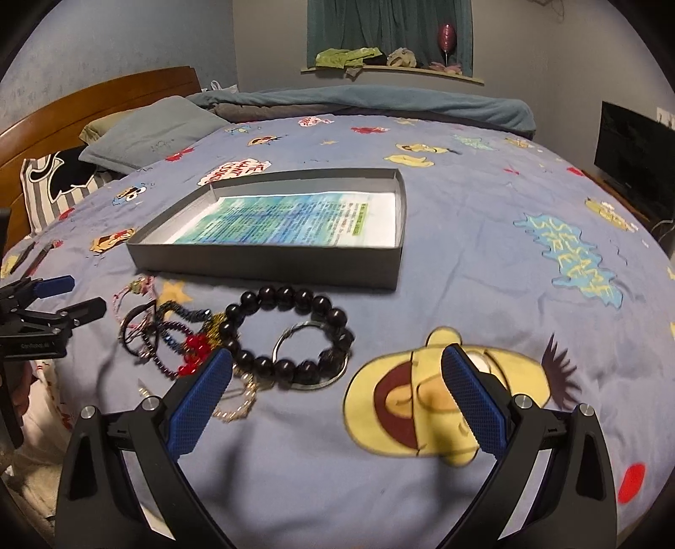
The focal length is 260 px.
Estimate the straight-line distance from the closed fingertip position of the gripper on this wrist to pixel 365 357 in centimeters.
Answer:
3.4

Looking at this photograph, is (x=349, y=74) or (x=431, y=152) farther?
(x=349, y=74)

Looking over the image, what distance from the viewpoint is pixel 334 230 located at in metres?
0.262

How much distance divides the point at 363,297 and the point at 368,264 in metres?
0.025

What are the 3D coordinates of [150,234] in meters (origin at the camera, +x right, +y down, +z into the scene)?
(-0.232, -0.055, 0.268)

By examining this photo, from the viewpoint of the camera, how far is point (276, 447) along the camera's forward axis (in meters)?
0.123

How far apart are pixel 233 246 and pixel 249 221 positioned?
0.127 meters

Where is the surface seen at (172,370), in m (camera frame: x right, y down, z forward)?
(-0.126, 0.073, 0.165)

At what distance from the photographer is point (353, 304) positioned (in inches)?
7.13

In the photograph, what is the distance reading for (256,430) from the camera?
0.430 feet

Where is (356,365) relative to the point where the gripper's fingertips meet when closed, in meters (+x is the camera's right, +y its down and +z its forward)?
(0.013, 0.017, 0.022)

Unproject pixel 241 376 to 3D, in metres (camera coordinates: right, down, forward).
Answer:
(-0.060, 0.066, 0.155)

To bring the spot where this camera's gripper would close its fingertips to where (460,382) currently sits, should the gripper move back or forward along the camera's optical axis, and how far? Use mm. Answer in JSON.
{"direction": "back", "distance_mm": 42}

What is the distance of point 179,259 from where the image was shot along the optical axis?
0.214m

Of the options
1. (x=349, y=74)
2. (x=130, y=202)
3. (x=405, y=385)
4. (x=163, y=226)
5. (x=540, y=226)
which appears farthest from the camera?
(x=349, y=74)

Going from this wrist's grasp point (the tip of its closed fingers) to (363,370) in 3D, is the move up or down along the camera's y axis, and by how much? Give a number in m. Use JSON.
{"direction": "down", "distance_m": 0.020}

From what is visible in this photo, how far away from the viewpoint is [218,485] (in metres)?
0.103

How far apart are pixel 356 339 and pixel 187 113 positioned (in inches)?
53.75

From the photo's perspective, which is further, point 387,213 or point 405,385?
point 387,213

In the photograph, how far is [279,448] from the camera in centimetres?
12.2

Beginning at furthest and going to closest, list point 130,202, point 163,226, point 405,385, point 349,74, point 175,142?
point 349,74, point 175,142, point 130,202, point 163,226, point 405,385

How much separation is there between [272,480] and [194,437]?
73 mm

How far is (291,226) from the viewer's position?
0.278m

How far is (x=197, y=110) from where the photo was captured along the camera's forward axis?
1.006 m

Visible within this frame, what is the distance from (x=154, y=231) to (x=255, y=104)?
45.95 inches

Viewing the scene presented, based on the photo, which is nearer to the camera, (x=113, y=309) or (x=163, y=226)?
(x=113, y=309)

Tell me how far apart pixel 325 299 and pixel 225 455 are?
12.1 centimetres
